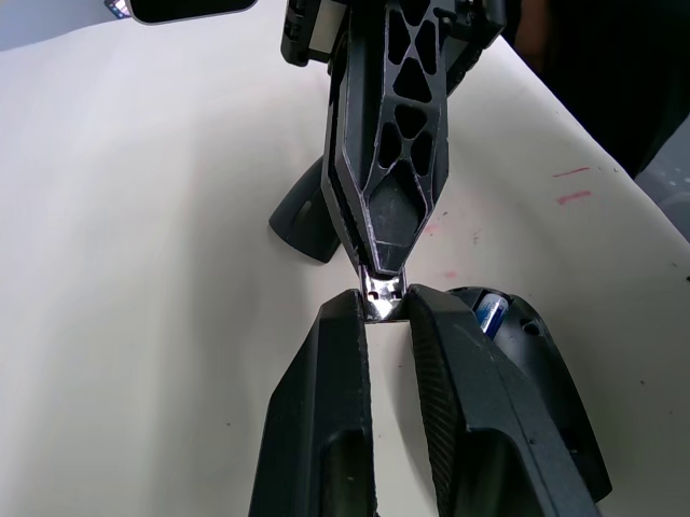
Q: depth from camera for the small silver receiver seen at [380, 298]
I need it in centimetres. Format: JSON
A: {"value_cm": 9.6}
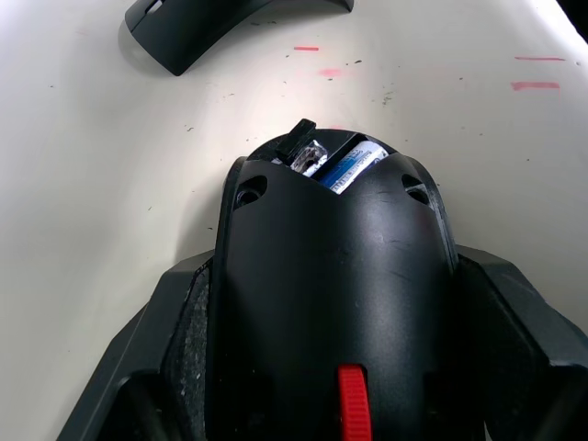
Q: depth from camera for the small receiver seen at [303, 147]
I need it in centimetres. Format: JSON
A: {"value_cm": 10.3}
